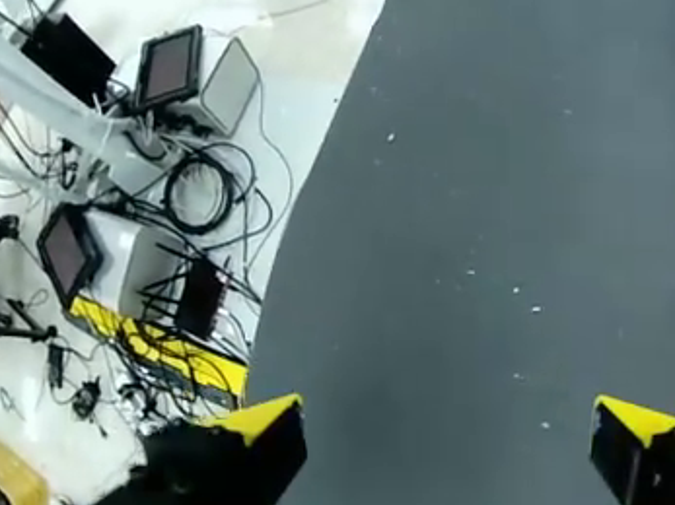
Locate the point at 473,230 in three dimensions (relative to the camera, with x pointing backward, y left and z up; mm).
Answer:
(-314, -109, 18)

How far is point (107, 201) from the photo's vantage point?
108.6cm

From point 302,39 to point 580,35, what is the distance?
1129 millimetres

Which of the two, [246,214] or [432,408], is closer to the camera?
[432,408]

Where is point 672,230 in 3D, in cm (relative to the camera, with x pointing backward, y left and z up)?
(-27.2, -29.3, 2.0)

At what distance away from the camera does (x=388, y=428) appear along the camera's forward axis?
0.300 m

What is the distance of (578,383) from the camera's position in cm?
27.1

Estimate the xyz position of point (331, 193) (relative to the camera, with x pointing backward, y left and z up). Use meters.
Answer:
(-0.348, 0.006, 0.050)

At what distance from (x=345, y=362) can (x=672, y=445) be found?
0.277 metres

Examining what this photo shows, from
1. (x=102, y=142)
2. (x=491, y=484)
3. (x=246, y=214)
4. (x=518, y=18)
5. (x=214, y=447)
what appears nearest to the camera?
(x=214, y=447)

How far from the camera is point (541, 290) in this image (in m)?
0.292

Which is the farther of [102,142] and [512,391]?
[102,142]

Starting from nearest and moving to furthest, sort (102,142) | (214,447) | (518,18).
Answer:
(214,447), (518,18), (102,142)

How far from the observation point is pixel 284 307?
1.107 ft

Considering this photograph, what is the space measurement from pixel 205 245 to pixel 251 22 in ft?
2.866

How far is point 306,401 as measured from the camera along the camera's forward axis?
319mm

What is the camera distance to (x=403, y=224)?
0.328 m

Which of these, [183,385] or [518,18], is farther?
[183,385]

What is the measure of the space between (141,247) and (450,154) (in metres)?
0.840

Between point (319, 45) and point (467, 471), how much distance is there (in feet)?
4.266

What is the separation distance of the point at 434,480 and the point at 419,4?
458 mm

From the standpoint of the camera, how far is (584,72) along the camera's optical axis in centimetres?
31.8

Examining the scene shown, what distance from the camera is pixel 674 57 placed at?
0.979 feet
